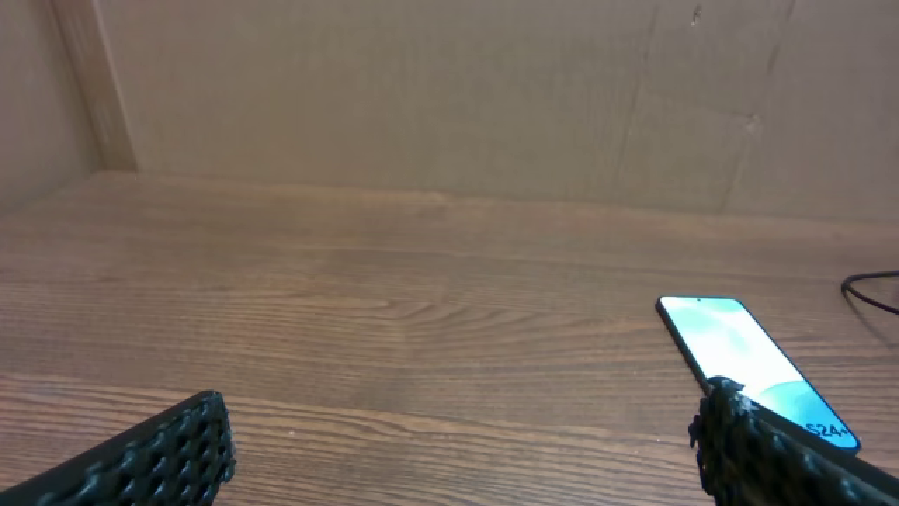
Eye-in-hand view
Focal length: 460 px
Query: How far past the fingertips, in the pointing direction, is the phone in cm? Just the number.
Result: 21.5
Query: Should the TCP slide left or right to align with the phone?
Result: right
